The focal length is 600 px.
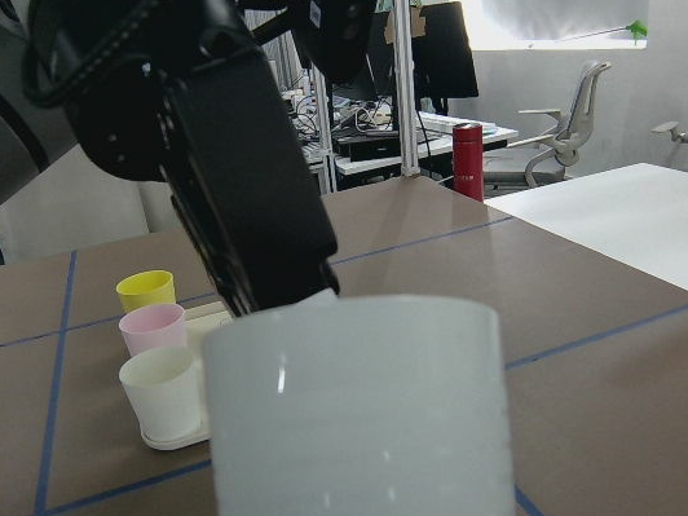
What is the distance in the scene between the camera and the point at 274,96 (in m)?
0.21

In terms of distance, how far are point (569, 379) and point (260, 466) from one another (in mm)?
577

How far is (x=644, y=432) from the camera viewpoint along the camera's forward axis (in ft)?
1.83

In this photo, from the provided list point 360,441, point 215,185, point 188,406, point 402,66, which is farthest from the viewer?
point 402,66

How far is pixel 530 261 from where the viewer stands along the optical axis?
3.044ft

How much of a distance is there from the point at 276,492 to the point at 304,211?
0.11m

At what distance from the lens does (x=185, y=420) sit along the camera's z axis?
0.60m

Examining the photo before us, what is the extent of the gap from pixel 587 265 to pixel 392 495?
0.84 metres

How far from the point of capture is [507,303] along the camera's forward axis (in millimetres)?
818

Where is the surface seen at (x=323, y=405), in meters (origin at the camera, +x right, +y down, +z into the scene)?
(-0.004, 0.032, 0.130)

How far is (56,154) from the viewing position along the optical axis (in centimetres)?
32.6

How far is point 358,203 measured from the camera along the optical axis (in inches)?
51.52

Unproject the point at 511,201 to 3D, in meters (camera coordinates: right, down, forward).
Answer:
(0.407, -0.138, 1.478)

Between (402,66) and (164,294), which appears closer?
(164,294)

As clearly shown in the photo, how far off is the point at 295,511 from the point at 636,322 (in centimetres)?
70.4

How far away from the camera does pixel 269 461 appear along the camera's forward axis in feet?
0.44

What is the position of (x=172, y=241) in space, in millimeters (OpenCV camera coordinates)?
(-352, -35, 1216)

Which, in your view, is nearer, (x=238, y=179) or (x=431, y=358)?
(x=431, y=358)

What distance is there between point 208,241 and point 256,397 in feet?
0.35

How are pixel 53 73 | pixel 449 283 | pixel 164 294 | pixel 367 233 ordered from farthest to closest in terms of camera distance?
1. pixel 367 233
2. pixel 449 283
3. pixel 164 294
4. pixel 53 73

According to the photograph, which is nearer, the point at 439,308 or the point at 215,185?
the point at 439,308

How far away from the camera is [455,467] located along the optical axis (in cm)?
13.4

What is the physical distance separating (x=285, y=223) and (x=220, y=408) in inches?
3.37
